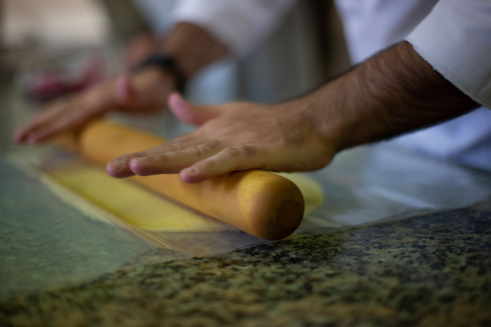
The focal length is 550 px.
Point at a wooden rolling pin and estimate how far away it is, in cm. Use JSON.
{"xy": [208, 196], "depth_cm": 45.9}
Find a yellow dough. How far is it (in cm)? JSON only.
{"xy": [154, 203], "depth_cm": 53.2}
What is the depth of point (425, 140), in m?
0.723
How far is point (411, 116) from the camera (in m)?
0.490
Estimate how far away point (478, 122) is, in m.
0.635
